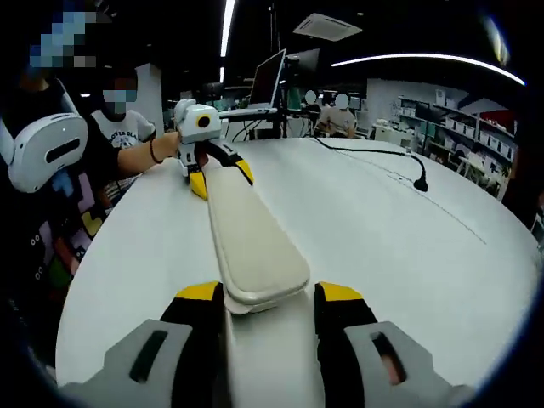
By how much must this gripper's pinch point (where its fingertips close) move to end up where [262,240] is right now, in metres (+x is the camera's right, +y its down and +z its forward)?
(-0.017, -0.028, 0.005)

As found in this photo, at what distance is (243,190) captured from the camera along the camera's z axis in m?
0.219

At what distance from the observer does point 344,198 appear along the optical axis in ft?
0.830

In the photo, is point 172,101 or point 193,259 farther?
point 172,101

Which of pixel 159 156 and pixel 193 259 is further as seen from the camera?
pixel 159 156

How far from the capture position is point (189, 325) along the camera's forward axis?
0.198ft

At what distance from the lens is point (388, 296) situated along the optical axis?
10.8 centimetres

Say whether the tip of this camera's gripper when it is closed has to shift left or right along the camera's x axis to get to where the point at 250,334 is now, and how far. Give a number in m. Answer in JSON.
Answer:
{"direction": "left", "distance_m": 0.024}

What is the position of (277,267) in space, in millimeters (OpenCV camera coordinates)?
(5, 40, 109)

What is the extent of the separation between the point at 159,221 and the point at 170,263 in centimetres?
8.5

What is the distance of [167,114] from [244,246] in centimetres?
564.6

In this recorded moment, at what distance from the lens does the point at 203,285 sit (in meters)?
0.096

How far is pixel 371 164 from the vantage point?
0.416 metres

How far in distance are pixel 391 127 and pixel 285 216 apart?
4.055 metres

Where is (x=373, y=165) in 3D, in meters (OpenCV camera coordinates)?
(0.275, -0.102, 0.411)

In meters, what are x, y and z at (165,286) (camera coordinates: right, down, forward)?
(-0.089, 0.071, 0.122)

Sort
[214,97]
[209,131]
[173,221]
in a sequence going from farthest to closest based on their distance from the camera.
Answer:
[214,97]
[209,131]
[173,221]

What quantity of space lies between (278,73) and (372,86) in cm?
562.3

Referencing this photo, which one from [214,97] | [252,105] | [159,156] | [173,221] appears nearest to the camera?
[173,221]

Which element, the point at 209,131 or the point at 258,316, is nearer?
the point at 258,316

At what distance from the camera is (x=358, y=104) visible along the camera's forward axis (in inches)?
178.11

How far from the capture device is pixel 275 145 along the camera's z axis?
0.564 metres

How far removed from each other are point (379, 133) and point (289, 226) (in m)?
3.383

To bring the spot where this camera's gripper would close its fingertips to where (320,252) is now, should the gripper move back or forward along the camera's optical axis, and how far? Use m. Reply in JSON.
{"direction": "forward", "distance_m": 0.033}

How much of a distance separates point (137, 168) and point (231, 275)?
1.414 feet

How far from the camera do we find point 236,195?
0.206m

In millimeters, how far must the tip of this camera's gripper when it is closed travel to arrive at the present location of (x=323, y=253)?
50
